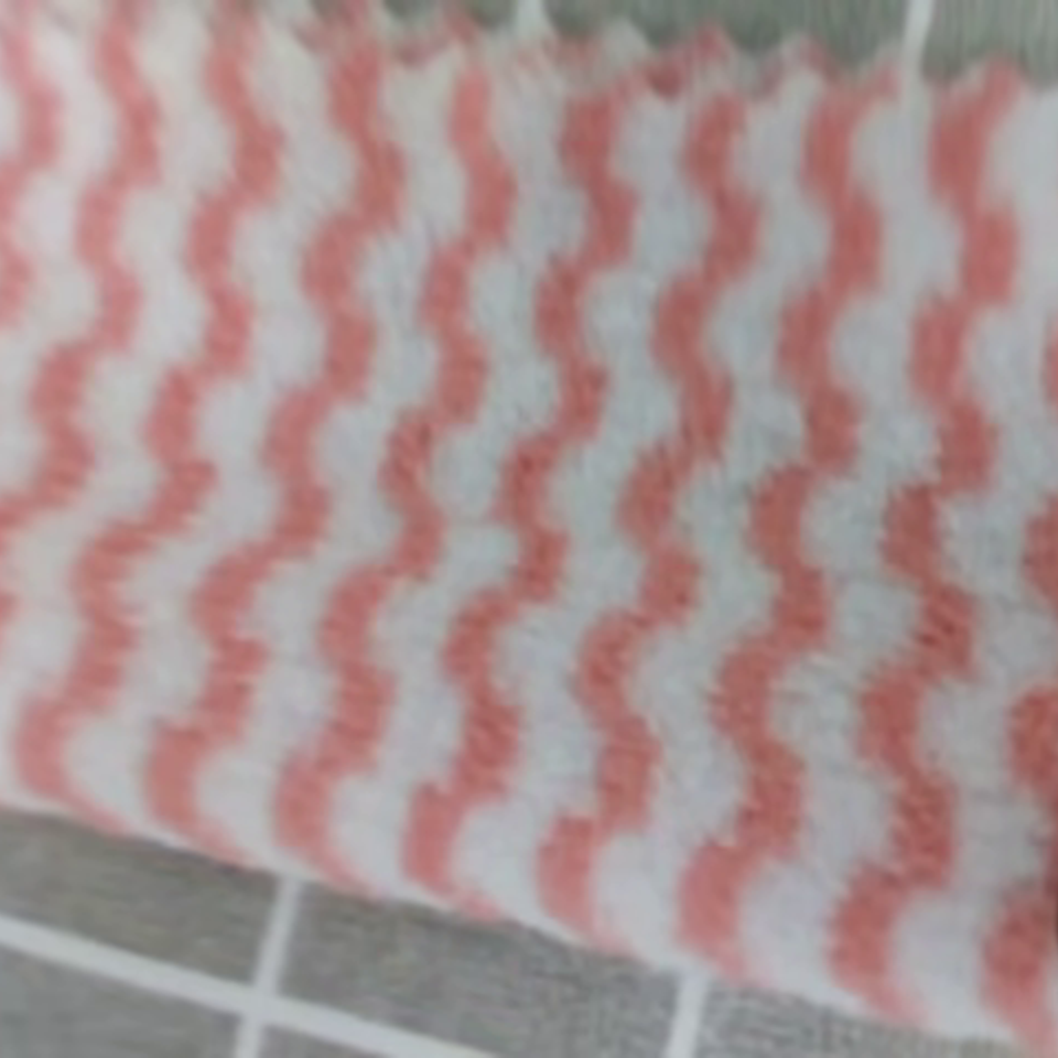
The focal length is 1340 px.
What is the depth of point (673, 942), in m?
0.145
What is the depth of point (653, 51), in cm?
16.8
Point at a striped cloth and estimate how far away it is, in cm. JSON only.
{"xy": [618, 486], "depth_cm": 16.0}
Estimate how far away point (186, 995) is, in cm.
15.8
